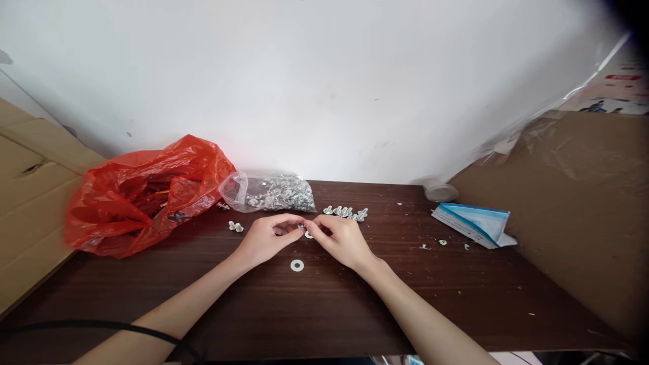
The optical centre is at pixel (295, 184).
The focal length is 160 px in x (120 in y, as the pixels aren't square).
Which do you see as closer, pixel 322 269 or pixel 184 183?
pixel 322 269

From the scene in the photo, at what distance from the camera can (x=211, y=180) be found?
29.5cm

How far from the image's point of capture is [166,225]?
0.269m

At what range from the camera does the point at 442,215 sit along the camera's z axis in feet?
1.224

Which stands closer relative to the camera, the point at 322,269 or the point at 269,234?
the point at 269,234

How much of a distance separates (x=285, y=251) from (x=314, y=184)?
24.6 cm

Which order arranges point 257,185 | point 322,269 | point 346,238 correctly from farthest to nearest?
point 257,185 > point 322,269 > point 346,238

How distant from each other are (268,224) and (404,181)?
0.441 m

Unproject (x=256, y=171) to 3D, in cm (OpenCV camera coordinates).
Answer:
(-10.0, -4.5, 41.5)

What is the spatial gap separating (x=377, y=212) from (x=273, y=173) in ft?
0.924

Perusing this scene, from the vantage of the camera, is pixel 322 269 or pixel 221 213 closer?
pixel 322 269

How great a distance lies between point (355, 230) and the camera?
0.237 metres

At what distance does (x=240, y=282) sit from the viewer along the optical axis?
236 millimetres

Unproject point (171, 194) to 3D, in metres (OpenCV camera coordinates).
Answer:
(-0.231, 0.024, 0.303)

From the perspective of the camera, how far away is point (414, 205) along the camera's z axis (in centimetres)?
42.4

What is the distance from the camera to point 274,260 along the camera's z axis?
0.269m

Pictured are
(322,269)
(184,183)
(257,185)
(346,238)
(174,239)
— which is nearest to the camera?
(346,238)

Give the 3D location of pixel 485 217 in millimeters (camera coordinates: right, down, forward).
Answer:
(383, 87, 333)

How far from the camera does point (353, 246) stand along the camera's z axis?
0.738 feet

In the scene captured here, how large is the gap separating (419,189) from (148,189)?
2.366 feet

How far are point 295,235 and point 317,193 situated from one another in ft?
0.648

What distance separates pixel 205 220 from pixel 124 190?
17.0 centimetres

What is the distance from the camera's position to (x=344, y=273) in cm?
26.0
